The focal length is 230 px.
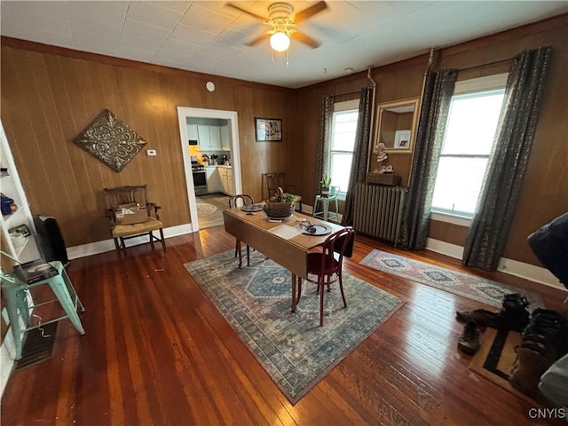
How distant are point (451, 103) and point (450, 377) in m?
2.86

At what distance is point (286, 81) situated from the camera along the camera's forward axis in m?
4.13

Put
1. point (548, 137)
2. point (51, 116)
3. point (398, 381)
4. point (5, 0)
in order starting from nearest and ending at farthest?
1. point (398, 381)
2. point (5, 0)
3. point (548, 137)
4. point (51, 116)

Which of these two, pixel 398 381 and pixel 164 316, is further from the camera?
pixel 164 316

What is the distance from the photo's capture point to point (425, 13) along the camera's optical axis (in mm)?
1980

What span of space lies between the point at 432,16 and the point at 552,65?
1219 mm

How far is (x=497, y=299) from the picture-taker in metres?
2.16

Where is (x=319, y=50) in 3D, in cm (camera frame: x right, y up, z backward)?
(42, 193, -273)

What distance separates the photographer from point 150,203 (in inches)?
133

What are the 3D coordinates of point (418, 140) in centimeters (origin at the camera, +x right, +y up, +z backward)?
(172, 93, -295)

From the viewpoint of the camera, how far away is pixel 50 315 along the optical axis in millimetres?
2078

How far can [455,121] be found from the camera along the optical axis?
280 cm

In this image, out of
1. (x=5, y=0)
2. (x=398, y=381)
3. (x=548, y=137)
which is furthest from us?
(x=548, y=137)

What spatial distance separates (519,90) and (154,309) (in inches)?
159

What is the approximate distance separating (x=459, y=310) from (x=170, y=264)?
314 centimetres

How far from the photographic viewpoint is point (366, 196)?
3.59m

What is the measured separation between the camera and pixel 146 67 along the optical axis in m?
3.15

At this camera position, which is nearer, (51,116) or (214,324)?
(214,324)

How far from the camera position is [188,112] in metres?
3.59

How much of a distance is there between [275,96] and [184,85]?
1735 mm

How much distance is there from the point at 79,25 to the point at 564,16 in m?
4.29

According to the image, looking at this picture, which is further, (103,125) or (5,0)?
(103,125)

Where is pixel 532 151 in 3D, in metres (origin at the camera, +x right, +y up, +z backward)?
(2.48, 0.61, -2.30)
